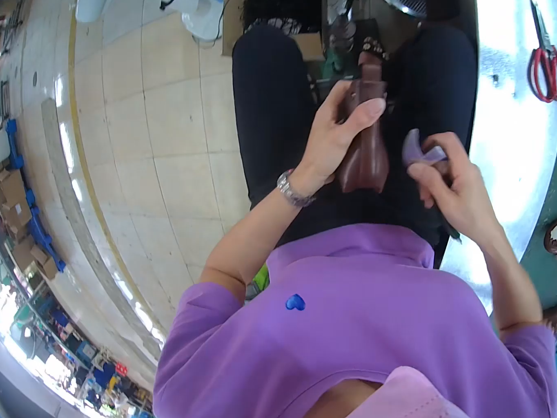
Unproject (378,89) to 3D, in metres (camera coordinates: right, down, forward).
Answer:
(0.101, -0.127, 0.227)

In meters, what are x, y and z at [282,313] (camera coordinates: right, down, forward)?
(0.001, 0.087, 0.198)

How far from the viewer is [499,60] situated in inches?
8.63

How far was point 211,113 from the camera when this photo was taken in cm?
114.0

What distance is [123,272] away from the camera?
2020 mm

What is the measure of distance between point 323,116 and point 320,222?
8.41 inches

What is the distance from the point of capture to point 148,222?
1.622 m

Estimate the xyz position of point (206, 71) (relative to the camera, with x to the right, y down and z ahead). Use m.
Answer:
(-0.369, -0.640, 1.028)

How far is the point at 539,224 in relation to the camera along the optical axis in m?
0.332

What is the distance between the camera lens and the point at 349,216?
0.430 metres

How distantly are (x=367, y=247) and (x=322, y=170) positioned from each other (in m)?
0.130

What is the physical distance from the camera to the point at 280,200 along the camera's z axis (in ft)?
1.075

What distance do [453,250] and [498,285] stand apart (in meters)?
0.196

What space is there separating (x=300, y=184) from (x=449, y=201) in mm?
168

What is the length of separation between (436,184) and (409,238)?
14.4 centimetres

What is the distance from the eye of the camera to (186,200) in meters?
1.453

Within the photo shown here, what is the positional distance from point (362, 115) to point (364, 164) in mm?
53

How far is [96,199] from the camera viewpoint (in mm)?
1639
